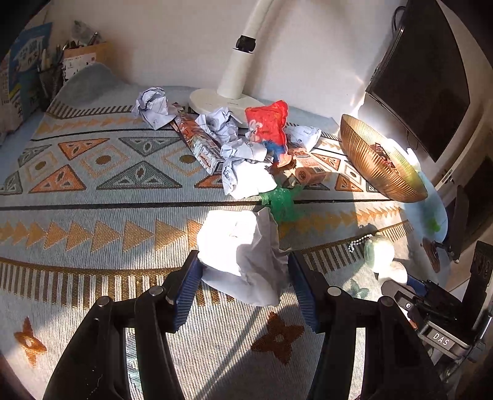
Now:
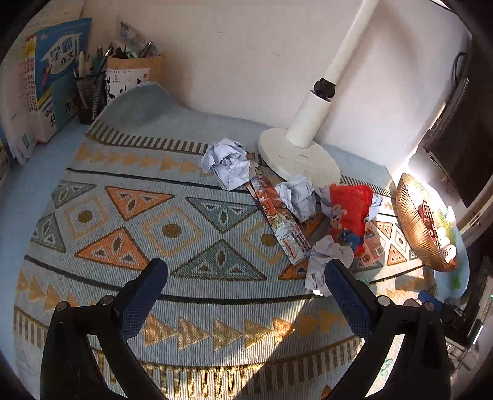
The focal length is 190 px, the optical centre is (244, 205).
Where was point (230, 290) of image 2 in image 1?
[145, 196]
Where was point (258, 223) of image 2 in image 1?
[179, 148]
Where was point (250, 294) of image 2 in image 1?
[163, 199]
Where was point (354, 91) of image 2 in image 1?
[283, 47]
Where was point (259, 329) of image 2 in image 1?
[171, 230]
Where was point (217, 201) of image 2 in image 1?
[144, 137]
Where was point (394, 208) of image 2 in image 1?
[342, 149]
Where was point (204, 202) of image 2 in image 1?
[133, 138]
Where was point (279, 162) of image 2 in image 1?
[205, 107]
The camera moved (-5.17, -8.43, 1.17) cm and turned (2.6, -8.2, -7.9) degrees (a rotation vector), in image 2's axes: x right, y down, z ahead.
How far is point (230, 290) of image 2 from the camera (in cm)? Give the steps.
Same point in image 1: (145, 196)
Lens distortion: too large to triangulate
Depth ≈ 15.0 cm
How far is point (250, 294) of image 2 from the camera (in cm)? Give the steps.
Same point in image 1: (163, 199)
Lens distortion: too large to triangulate
Depth ≈ 15.2 cm
